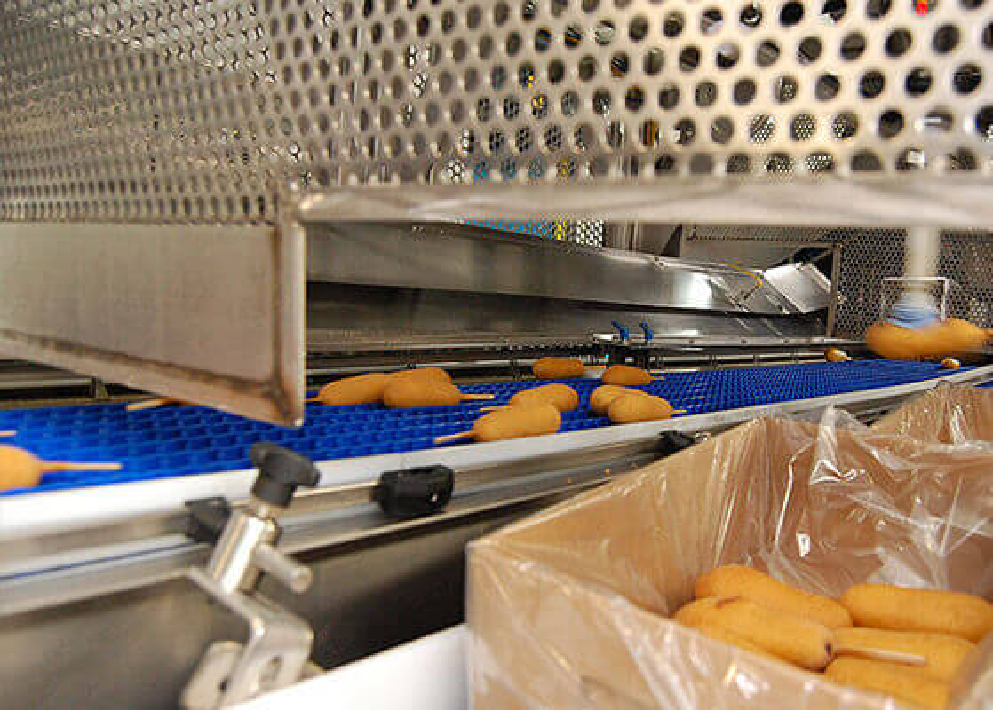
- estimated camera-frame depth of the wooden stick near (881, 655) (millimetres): 653
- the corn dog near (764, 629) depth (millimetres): 644
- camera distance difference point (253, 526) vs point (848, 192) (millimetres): 78
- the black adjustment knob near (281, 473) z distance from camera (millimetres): 590
